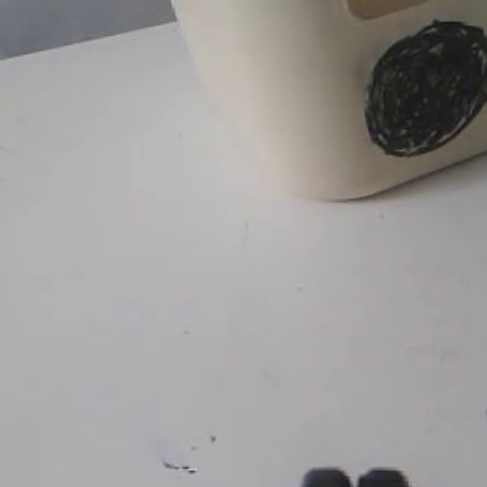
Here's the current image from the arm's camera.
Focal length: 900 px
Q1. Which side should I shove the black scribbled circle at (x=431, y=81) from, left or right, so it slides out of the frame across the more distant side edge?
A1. right

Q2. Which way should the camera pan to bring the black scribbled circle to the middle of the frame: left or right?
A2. right

